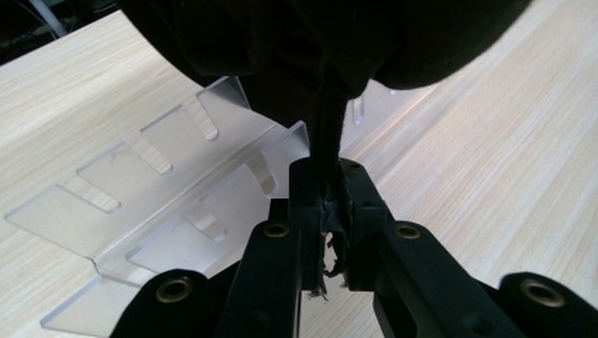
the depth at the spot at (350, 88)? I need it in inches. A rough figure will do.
3
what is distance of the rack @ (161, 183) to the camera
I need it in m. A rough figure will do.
0.21
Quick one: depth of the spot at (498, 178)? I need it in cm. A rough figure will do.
21
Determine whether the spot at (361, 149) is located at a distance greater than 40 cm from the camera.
no
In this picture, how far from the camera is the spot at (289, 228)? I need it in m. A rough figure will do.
0.07
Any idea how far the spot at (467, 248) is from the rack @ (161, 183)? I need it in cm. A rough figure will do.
21
